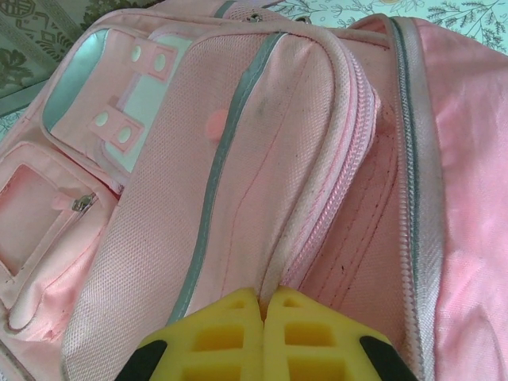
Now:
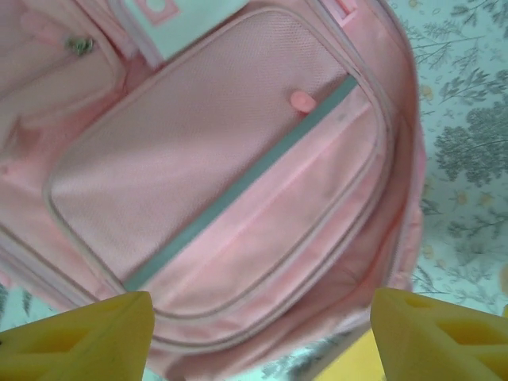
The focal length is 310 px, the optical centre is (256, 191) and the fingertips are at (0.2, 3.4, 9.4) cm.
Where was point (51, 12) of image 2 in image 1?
[68, 187]
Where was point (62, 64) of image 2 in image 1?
[70, 227]
